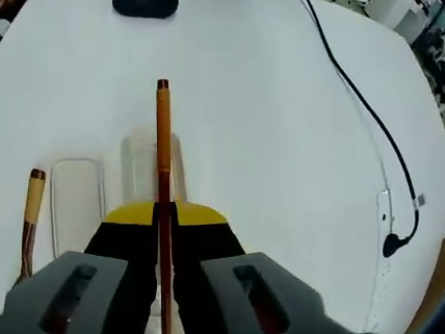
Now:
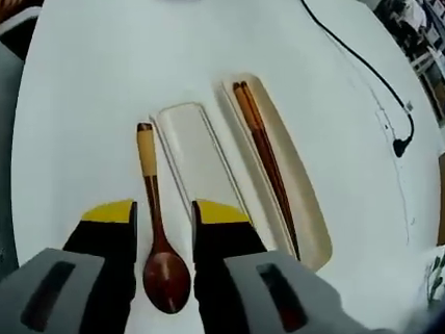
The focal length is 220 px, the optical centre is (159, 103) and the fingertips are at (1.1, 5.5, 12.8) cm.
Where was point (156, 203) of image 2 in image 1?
[29, 250]
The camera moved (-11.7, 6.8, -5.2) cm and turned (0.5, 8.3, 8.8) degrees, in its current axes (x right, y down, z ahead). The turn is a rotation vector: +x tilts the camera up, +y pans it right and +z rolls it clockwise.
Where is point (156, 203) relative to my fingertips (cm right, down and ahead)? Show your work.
Match in image 1: (29, 250)
Lens distortion: too large to triangulate
Estimated depth ~ 18.1 cm
Right of the camera ~ -0.3 cm
Down from the camera ~ 8.8 cm
From the fingertips = (right, down, depth) - fingertips = (-0.3, 8.8, 18.1) - (1.1, 5.5, 12.8) = (-1.4, 3.3, 5.3) cm
Would the fingertips close on that exact spot? no
